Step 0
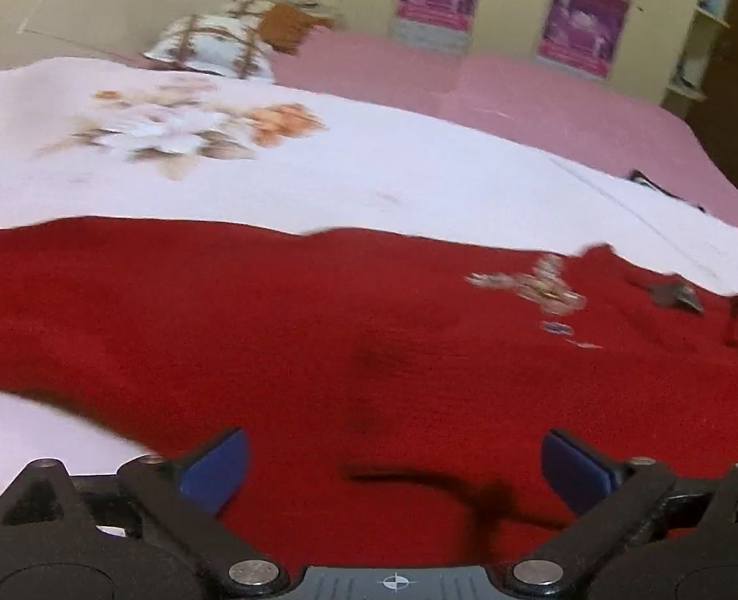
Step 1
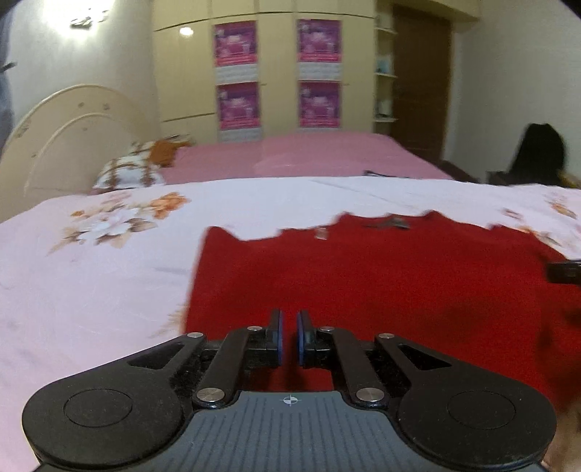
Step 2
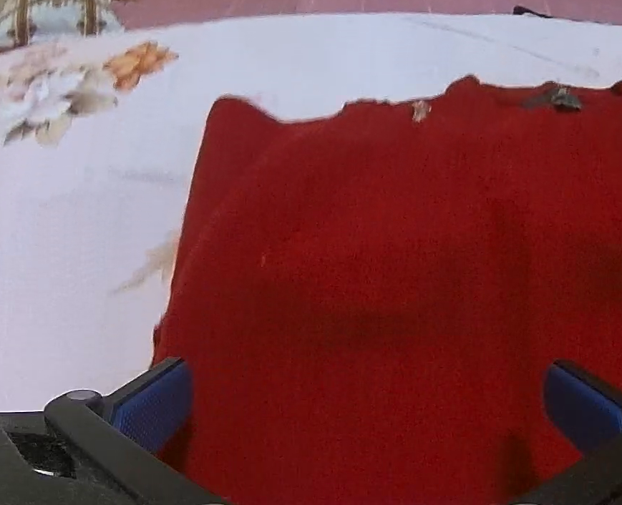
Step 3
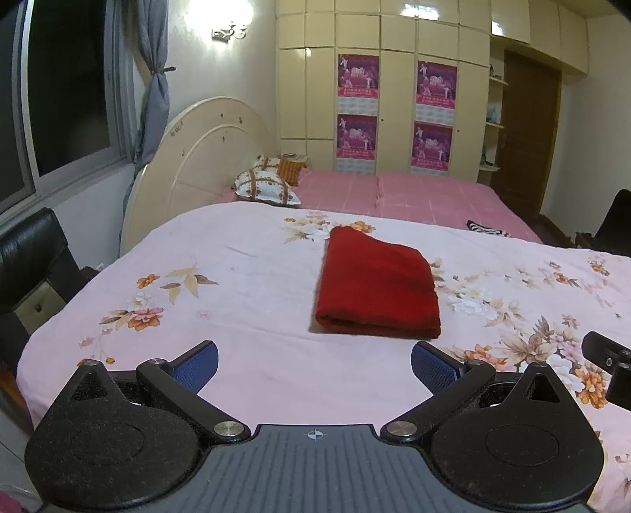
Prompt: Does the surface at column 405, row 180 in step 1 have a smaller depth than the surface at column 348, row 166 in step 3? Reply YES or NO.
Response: YES

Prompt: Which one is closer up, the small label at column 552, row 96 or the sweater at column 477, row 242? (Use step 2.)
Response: The sweater

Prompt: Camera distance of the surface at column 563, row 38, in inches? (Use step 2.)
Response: 15.9 in

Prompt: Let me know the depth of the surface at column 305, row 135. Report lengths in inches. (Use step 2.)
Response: 10.7 in

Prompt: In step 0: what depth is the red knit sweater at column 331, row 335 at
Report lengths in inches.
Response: 8.3 in

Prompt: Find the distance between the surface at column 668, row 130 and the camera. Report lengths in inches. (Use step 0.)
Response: 54.6 in

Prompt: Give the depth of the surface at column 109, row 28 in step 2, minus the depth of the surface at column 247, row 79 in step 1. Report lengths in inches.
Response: -36.1 in

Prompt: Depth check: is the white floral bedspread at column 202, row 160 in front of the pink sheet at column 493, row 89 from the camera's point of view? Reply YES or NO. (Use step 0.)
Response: YES

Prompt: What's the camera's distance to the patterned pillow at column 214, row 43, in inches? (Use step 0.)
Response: 44.6 in

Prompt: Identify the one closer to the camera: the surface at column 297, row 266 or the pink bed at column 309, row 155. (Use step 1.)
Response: The surface at column 297, row 266

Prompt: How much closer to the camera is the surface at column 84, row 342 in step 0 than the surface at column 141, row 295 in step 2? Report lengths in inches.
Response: 2.1 in

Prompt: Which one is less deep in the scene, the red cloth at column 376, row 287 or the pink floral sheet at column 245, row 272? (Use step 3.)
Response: The red cloth

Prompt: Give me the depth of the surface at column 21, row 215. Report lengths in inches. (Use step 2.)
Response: 11.3 in

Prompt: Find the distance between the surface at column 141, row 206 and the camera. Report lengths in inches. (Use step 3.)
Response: 43.1 in

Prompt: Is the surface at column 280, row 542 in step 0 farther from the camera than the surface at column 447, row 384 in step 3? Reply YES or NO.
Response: YES

